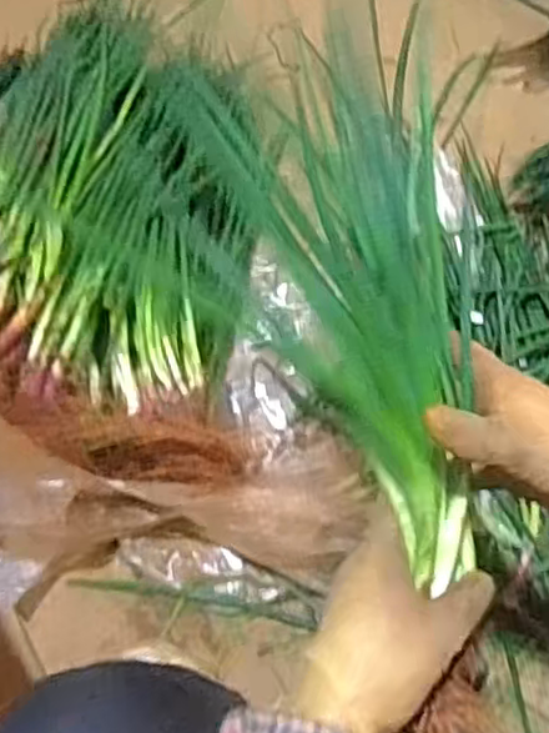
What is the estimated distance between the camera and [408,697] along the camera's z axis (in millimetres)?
402

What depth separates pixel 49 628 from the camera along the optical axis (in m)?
0.855

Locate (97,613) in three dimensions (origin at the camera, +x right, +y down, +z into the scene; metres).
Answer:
(-0.172, 0.232, 0.863)

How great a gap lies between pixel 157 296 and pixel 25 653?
1.194 ft

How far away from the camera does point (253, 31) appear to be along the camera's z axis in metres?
1.100

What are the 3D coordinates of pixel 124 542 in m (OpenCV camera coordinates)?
(-0.149, 0.167, 0.864)

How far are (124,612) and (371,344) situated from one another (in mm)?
544

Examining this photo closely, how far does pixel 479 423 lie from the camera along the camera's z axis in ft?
1.242

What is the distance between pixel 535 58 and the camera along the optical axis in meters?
1.051

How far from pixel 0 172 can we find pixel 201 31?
481mm

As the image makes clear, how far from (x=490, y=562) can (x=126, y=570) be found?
354 mm

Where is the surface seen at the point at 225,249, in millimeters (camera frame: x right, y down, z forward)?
(-51, -126, 850)

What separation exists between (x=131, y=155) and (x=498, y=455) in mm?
544

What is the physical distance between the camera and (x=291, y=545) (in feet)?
2.583

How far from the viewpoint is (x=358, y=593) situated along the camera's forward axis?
416 mm

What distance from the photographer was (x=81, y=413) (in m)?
0.705

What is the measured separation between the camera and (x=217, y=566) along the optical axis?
2.839 ft
